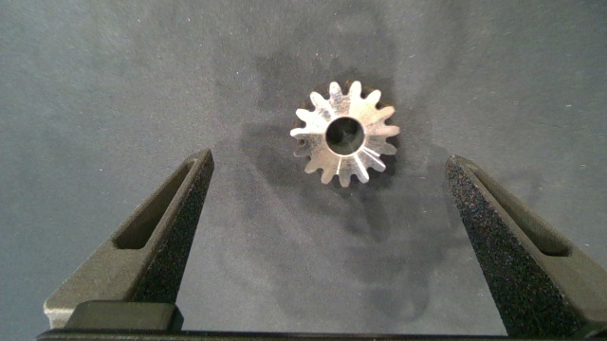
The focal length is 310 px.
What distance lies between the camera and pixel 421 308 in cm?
17.4

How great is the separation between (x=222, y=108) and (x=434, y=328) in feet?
0.56

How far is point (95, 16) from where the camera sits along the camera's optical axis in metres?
0.13

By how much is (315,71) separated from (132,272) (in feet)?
0.34

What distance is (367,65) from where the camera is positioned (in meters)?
0.13

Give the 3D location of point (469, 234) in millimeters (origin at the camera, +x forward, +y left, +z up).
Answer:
(107, -58, -22)

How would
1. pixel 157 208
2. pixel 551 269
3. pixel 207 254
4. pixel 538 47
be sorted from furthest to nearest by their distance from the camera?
pixel 207 254
pixel 538 47
pixel 157 208
pixel 551 269

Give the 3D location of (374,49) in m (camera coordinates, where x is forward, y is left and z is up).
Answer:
(0.132, -0.031, 0.052)

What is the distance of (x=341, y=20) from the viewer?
129 mm

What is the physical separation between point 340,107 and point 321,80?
0.069 ft

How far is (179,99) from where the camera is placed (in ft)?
0.46

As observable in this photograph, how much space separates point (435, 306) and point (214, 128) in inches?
6.07

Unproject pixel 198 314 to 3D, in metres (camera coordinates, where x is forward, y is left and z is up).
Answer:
(0.179, 0.061, -0.084)

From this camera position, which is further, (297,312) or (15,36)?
(297,312)

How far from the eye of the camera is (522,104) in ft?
0.45

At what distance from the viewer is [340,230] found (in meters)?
0.16

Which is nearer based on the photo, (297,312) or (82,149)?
(82,149)

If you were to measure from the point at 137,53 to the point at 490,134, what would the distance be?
0.540 feet

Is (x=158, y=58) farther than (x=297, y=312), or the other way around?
(x=297, y=312)

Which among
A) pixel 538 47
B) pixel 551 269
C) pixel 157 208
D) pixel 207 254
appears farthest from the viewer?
pixel 207 254

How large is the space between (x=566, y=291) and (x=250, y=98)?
124 millimetres

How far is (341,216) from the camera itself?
157mm

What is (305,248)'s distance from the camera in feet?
0.54
